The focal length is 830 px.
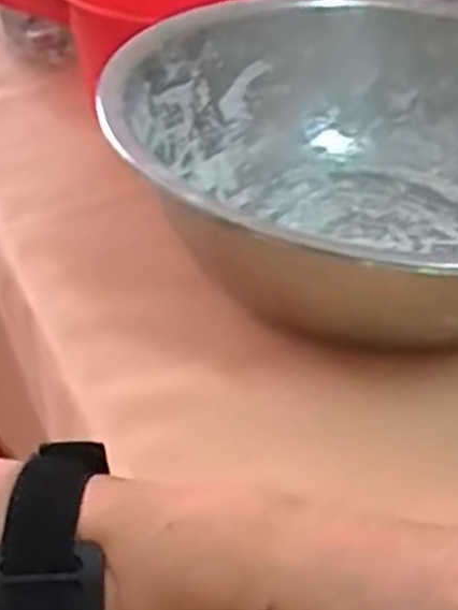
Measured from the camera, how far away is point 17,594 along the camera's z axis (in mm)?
236

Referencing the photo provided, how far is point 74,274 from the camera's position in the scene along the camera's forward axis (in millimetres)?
551

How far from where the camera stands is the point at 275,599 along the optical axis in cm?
23.6

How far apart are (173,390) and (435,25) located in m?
0.365

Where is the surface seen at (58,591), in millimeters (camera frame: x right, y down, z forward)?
(-50, 83, 237)

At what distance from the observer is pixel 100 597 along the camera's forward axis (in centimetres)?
24.2

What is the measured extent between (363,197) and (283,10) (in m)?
0.142

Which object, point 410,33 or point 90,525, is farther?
point 410,33

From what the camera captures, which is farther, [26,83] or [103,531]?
[26,83]

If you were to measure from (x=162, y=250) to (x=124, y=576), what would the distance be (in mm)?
351

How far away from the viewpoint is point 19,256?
0.560 m

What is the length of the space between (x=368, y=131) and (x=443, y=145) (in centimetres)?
6.0

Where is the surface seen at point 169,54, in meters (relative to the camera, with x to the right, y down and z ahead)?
(-0.038, -0.163, 0.596)

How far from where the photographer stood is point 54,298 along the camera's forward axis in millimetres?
529

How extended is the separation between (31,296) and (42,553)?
1.017 ft

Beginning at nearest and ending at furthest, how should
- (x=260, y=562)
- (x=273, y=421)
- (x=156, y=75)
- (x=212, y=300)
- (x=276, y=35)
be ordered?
(x=260, y=562) < (x=273, y=421) < (x=212, y=300) < (x=156, y=75) < (x=276, y=35)

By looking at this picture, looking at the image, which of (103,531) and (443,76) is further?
(443,76)

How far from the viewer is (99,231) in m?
0.592

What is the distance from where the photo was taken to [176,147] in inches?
23.82

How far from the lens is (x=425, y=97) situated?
2.229 ft

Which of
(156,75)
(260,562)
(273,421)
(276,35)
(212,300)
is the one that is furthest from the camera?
(276,35)

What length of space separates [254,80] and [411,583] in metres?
0.491

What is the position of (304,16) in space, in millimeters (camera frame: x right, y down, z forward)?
(56, -205, 645)
